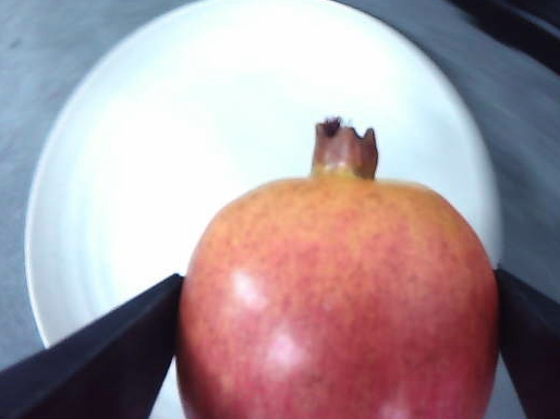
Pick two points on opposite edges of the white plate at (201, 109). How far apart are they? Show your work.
True size ≈ 19.6 cm
Edge pixels: (33, 189), (465, 109)
Size in the image = √((465 − 33)² + (189 − 109)²) = 439 px
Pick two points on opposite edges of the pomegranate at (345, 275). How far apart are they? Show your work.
True size ≈ 6.7 cm
Edge pixels: (187, 275), (492, 275)
Size in the image = 492 − 187 = 305 px
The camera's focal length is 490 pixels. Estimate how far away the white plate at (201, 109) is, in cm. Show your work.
Depth = focal length × true size ÷ size in the image = 490 × 19.6 ÷ 439 = 21.9 cm
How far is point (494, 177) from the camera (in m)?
0.22
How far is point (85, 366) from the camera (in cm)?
8.2
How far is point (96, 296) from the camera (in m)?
0.23
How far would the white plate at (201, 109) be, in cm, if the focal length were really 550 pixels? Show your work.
Depth = focal length × true size ÷ size in the image = 550 × 19.6 ÷ 439 = 24.6 cm
